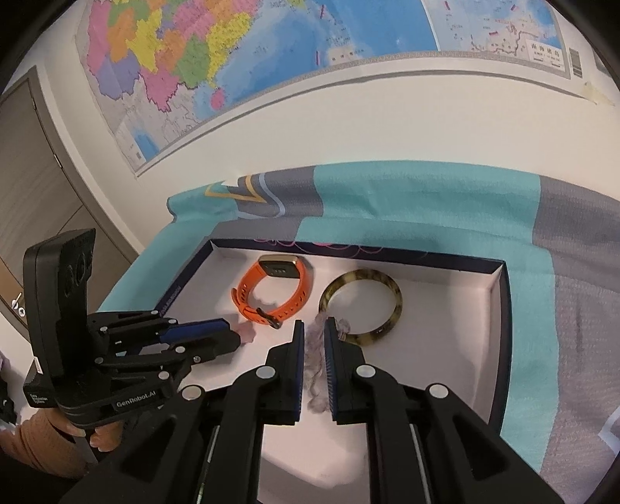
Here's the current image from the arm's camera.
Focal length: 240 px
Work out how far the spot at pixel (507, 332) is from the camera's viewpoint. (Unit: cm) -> 9.3 centimeters
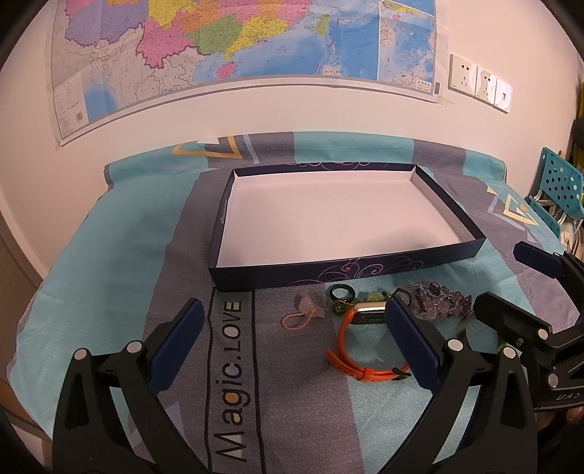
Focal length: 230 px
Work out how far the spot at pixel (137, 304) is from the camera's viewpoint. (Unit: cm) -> 17.3 centimeters
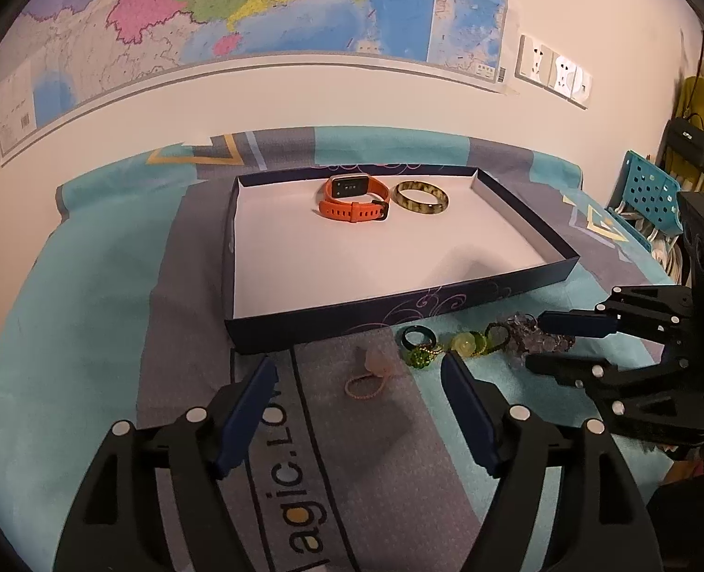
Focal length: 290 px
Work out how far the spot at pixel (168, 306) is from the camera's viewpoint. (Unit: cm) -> 17.4 centimeters
